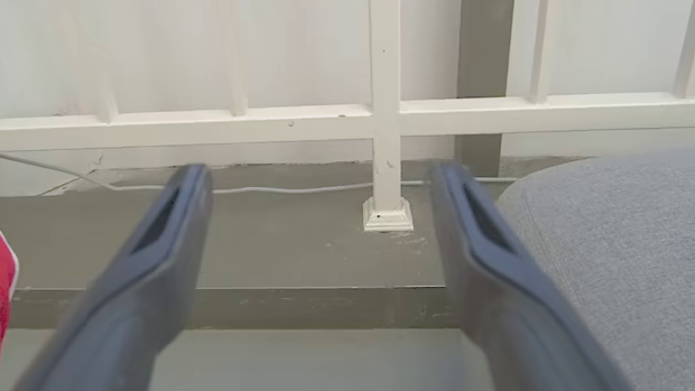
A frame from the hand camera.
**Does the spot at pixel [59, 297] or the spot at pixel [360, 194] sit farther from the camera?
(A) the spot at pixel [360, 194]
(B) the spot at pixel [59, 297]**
A

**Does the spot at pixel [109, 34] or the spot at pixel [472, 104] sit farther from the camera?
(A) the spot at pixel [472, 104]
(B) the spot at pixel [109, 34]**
B

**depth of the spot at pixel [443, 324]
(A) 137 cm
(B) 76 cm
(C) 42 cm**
B

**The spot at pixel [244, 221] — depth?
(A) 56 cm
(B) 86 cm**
B

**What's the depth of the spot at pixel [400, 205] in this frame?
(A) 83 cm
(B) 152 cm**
A

